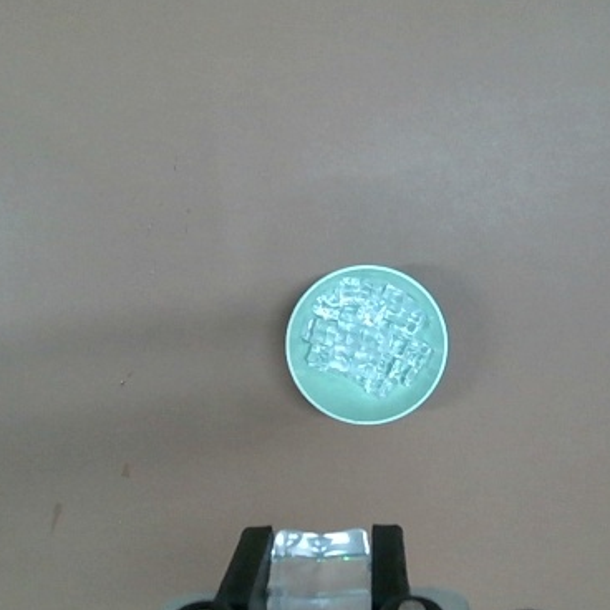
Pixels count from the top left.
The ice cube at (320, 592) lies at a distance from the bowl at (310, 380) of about forty-two centimetres.
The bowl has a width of fourteen centimetres.
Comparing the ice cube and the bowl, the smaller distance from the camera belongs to the ice cube.
